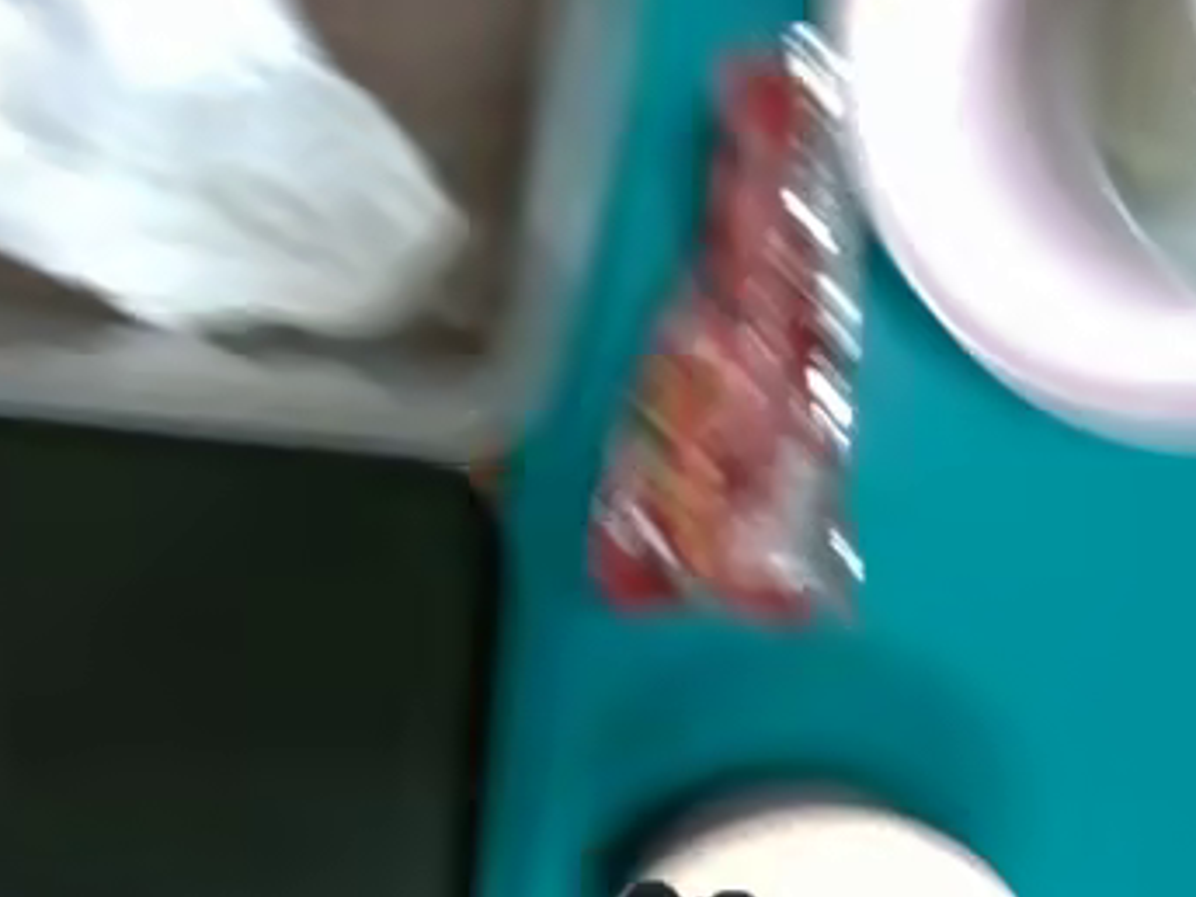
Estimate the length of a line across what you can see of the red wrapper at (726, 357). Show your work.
Actual span ≈ 13.6 cm
Edge pixels: (724, 613), (730, 56)
Apparent span = sqrt((730 - 724)^2 + (613 - 56)^2) = 557 px
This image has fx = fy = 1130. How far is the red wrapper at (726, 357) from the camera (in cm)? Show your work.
Depth = focal length * actual span / apparent span = 1130 * 13.6 / 557 = 27.6 cm
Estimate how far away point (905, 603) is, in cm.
30.5
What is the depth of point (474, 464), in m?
0.286
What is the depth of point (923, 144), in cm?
27.3
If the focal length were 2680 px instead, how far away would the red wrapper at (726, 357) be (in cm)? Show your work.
Depth = focal length * actual span / apparent span = 2680 * 13.6 / 557 = 65.4 cm
